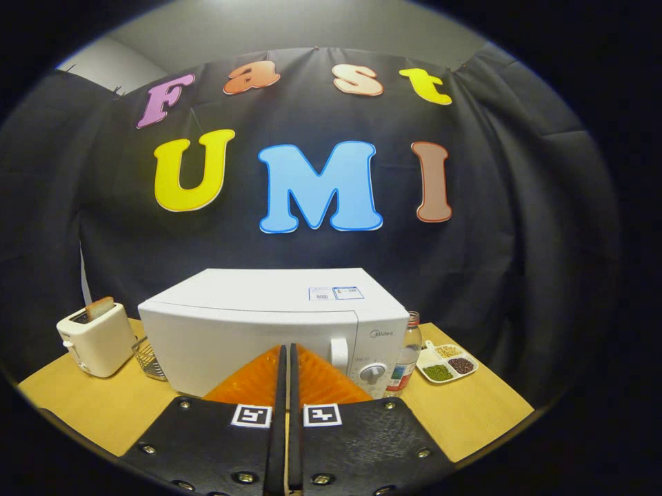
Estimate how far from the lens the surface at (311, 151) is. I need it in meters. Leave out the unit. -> 0.615
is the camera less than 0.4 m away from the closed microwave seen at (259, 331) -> Yes
